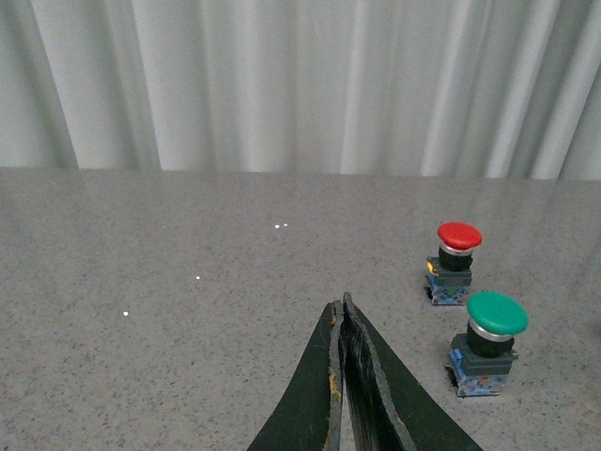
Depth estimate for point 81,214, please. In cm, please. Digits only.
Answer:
52.2
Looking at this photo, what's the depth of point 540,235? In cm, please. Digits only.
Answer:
48.3
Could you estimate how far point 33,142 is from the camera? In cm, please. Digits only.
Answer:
66.2
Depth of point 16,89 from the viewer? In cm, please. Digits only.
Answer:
61.7
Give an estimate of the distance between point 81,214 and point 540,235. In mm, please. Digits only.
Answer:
621
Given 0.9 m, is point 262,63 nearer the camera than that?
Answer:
Yes
